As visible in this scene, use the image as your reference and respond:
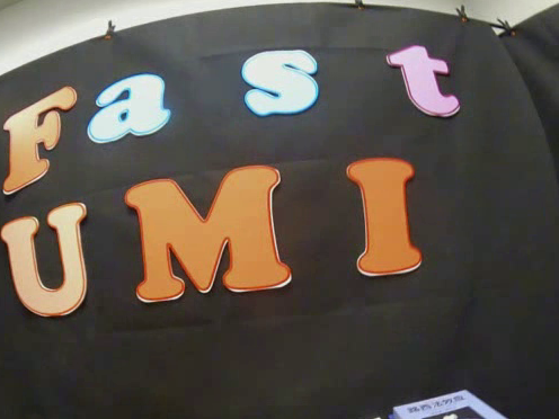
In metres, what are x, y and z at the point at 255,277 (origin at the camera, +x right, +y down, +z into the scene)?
(-0.055, 0.174, 0.816)

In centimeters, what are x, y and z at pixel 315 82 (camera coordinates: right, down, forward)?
(8.6, -39.5, 93.5)

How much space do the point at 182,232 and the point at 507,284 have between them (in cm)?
82.2

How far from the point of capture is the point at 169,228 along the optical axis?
838mm

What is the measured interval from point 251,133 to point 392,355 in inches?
27.74

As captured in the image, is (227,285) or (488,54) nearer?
(227,285)

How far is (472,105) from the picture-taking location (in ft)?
3.077

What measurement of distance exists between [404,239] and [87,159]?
2.741ft

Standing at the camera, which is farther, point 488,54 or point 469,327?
point 488,54

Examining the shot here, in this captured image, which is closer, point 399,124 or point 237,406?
point 237,406

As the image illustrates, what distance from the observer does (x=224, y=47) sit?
963mm

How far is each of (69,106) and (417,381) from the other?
1.292 metres

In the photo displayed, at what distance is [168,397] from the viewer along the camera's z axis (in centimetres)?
74.9

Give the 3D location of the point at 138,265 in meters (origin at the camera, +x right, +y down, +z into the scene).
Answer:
(-0.334, 0.135, 0.820)

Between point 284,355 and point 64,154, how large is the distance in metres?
0.839

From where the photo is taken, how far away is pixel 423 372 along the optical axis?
2.540 ft

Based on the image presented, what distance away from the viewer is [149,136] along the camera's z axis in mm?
897

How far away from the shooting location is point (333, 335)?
31.15 inches

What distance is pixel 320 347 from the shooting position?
2.572ft

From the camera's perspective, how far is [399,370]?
77.4 centimetres

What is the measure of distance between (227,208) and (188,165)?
16.2 cm
